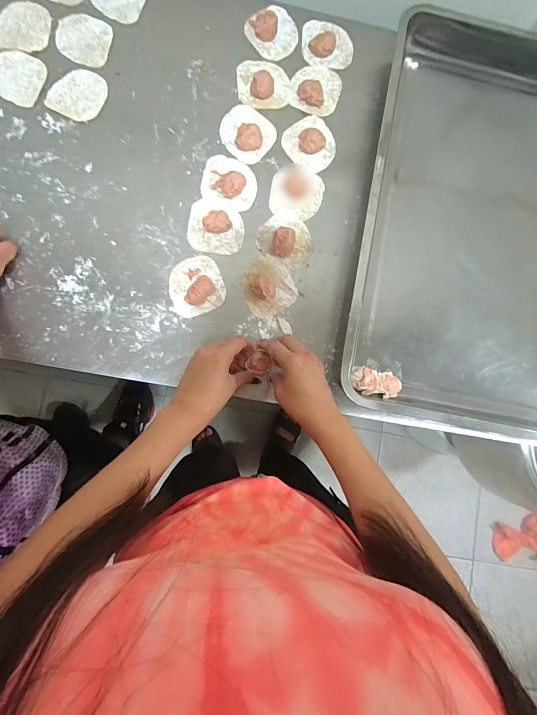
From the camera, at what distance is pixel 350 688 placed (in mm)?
139

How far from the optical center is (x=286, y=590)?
0.17m

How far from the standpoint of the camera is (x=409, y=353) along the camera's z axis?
0.52m

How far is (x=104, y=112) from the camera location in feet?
1.68

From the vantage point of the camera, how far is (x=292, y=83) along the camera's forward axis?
1.775ft

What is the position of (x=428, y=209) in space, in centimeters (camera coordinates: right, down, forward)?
(24.5, -22.7, 55.2)

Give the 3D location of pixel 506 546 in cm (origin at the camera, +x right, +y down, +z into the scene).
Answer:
(85.3, 67.9, 128.8)

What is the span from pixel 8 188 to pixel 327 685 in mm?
629

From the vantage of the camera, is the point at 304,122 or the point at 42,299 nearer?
the point at 42,299

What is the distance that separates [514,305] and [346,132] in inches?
14.36

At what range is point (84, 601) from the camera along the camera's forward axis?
6.09 inches

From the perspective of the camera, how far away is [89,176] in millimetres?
501

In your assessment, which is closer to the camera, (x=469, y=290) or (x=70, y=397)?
(x=469, y=290)

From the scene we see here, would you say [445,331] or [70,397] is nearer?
[445,331]

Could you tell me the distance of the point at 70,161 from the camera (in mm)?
501

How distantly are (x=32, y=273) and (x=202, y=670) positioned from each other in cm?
51.0

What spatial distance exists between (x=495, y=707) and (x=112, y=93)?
71.1 cm

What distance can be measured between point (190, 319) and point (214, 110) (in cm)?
31.2

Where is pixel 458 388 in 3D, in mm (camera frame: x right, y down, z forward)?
(275, 45, 521)

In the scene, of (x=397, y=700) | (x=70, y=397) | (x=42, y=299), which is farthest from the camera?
(x=70, y=397)

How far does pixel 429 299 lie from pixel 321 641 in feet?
1.63

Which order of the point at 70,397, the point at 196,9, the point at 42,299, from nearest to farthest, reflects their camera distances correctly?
the point at 42,299
the point at 196,9
the point at 70,397

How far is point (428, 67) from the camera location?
573 millimetres
